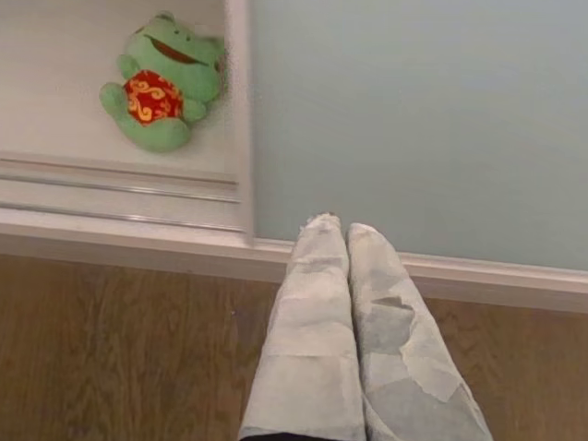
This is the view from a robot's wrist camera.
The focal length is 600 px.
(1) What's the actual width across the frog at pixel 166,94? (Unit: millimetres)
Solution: 126 millimetres
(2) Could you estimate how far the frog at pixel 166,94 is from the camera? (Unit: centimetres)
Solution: 71.4 centimetres
